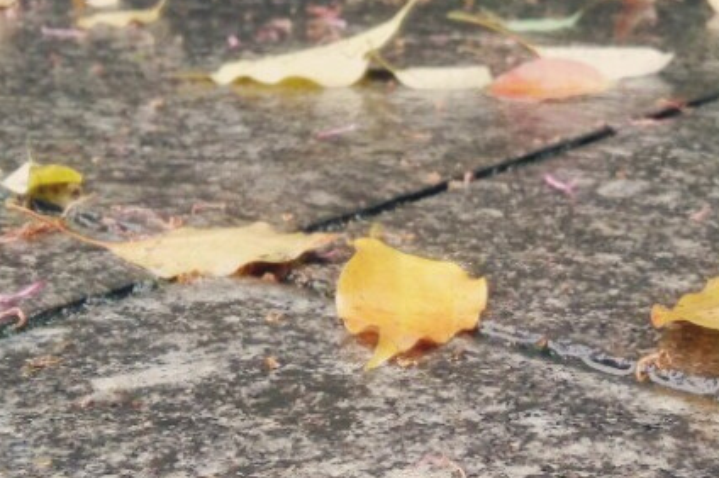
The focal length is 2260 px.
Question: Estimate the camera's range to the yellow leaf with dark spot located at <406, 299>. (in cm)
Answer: 47.6 cm

